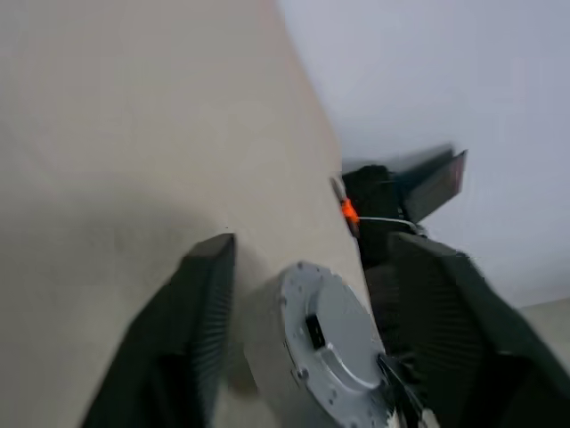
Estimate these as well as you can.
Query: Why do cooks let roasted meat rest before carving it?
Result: So it keeps more of its juices.
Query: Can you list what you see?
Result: Two dark gripper fingers, a grey metal cylinder, a beige surface, a pale wall, and dark objects with an orange piece.
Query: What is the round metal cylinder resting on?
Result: A plain beige surface.
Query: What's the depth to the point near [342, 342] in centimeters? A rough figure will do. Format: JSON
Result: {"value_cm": 16}
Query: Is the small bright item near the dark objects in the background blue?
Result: No, it's orange.
